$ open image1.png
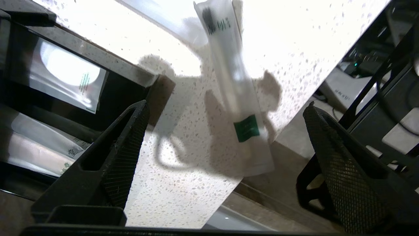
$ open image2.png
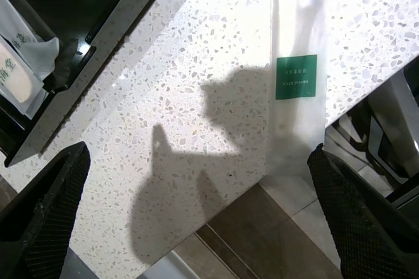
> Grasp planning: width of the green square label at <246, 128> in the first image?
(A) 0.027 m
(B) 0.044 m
A
